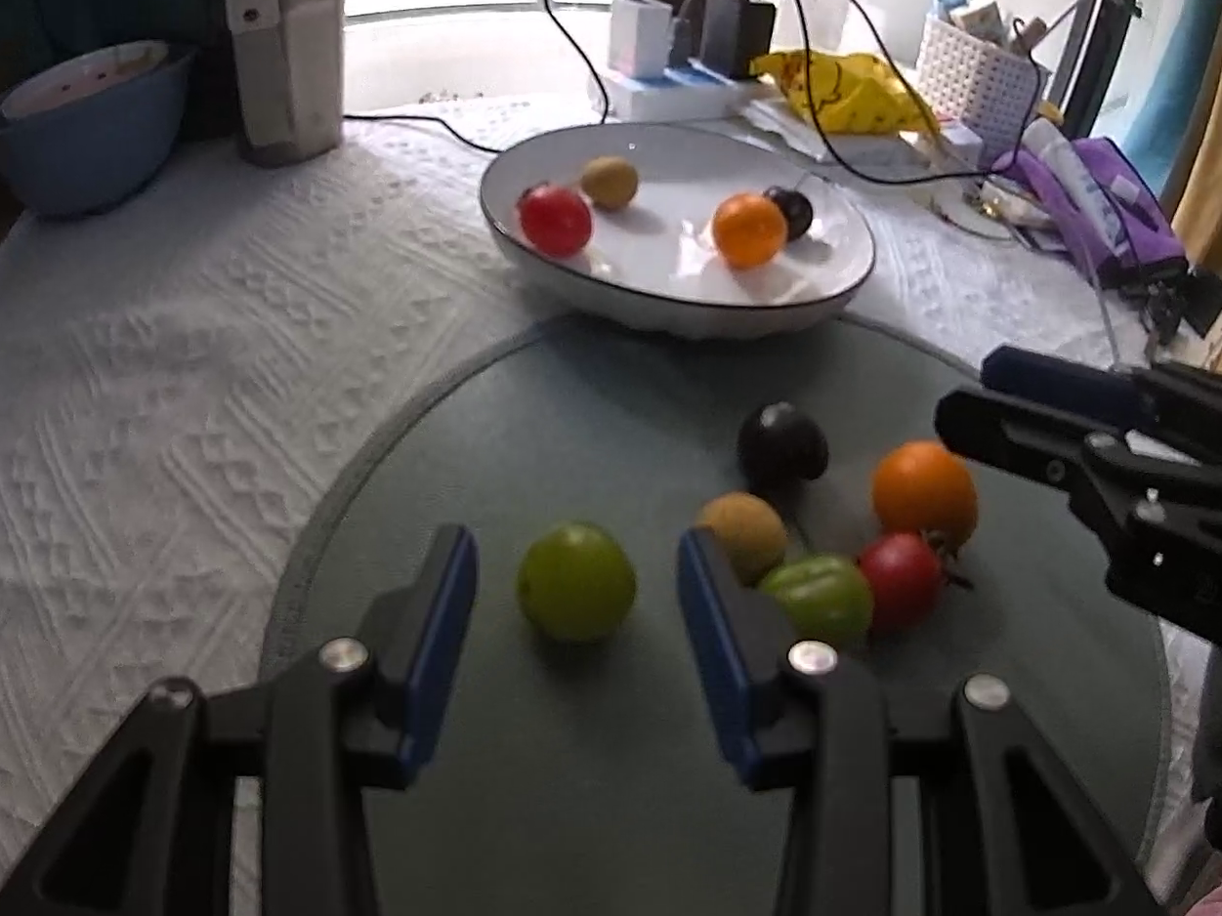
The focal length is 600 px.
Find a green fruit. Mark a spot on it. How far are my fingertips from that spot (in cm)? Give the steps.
Where the fingertips would meet: pixel (570, 551), depth ≈ 13.1 cm
Green fruit: pixel (577, 577), depth ≈ 13.1 cm
Ahead = object depth - fingertip depth = 13.1 - 13.1 = 0.0 cm
Right of the fingertips ≈ 0.2 cm
Down from the fingertips ≈ 0.6 cm
Straight-line distance = sqrt(ahead^2 + right^2 + down^2) = sqrt(0.0^2 + 0.2^2 + 0.6^2) = 0.6 cm
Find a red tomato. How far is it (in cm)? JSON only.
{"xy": [904, 573], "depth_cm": 13.4}
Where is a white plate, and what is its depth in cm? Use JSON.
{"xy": [649, 269], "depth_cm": 24.7}
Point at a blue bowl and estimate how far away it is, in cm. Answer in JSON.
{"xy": [138, 119], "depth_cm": 24.5}
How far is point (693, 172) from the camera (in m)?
0.31
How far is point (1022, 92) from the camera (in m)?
0.35
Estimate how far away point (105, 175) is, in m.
0.25
